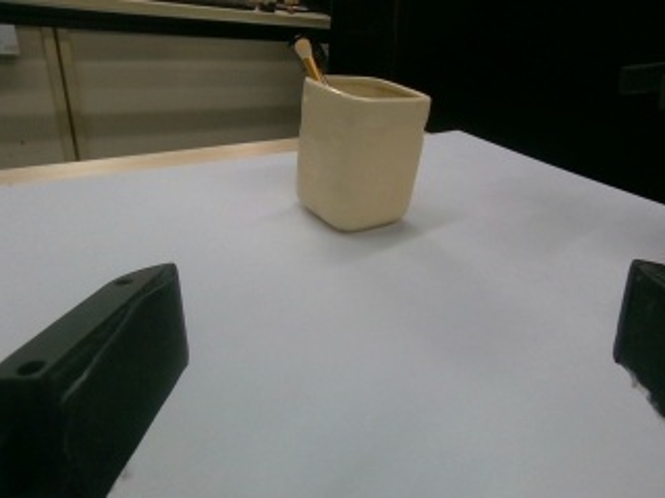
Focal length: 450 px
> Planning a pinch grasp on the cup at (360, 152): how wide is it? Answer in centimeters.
9.6 centimeters.
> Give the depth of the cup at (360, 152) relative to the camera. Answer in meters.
0.332 meters.
